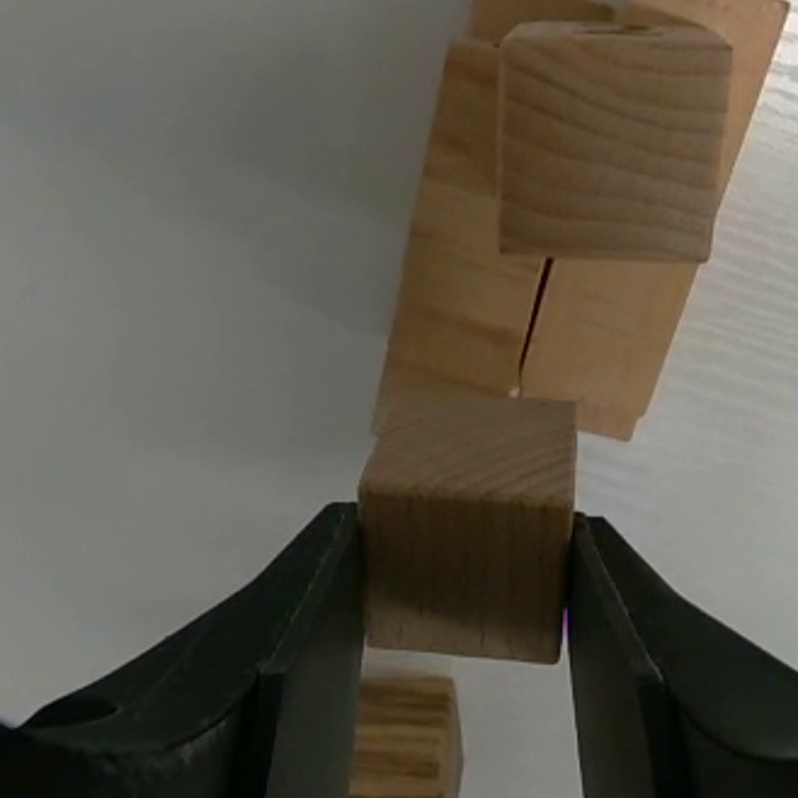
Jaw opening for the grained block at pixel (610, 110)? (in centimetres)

2.9 centimetres

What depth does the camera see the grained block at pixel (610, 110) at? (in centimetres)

About 12.6 centimetres.

